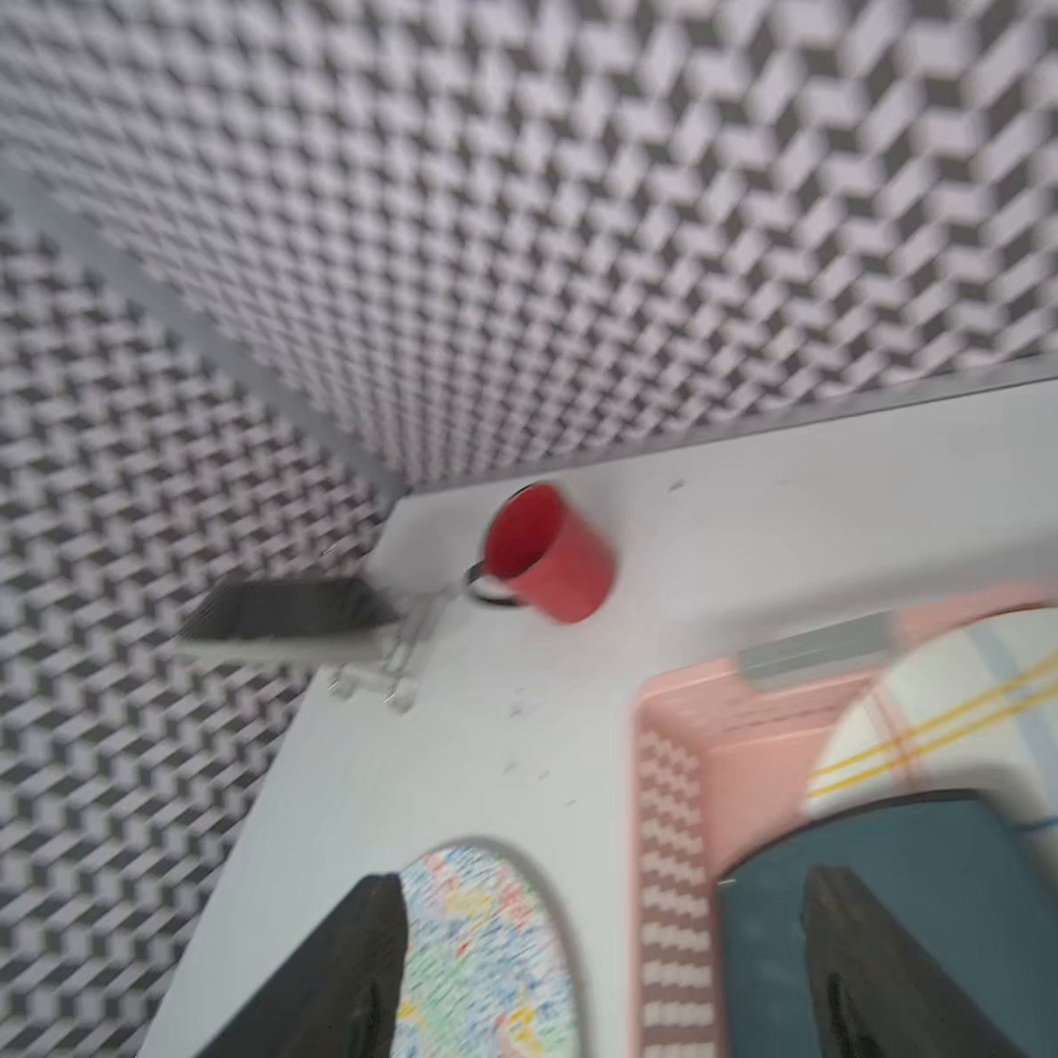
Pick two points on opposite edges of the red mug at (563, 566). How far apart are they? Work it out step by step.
True span ≈ 11.4 cm
Edge pixels: (488, 530), (609, 589)
Apparent span = √((609 - 488)² + (589 - 530)²) = 135 px
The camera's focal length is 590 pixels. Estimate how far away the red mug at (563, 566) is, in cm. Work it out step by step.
Distance from the camera = focal length · true span / apparent span = 590 · 11.4 / 135 = 49.8 cm
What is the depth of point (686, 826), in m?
0.33
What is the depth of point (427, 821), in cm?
48.8
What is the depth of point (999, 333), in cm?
37.0
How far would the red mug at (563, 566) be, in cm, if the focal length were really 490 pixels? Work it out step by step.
Distance from the camera = focal length · true span / apparent span = 490 · 11.4 / 135 = 41.4 cm
